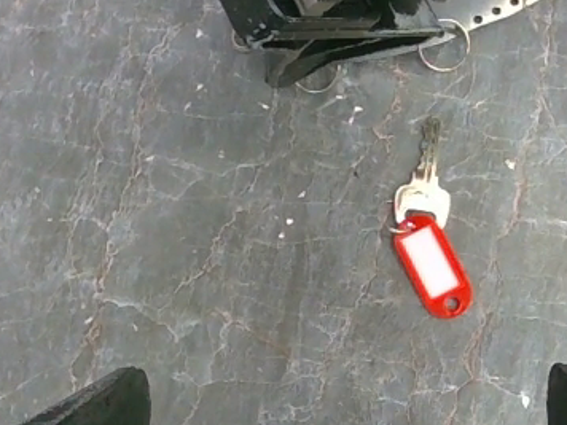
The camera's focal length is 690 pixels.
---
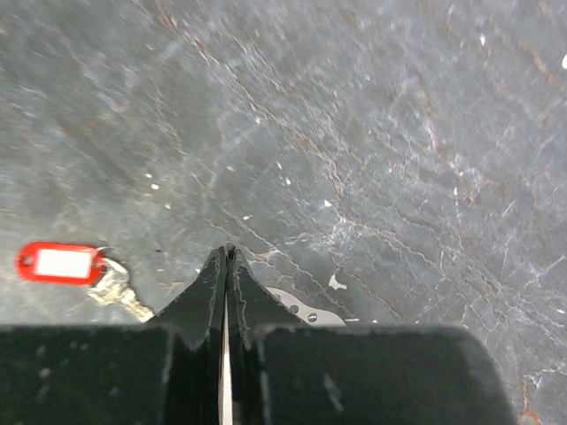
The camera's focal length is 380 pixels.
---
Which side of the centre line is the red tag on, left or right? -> left
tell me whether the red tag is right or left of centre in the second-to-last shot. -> right
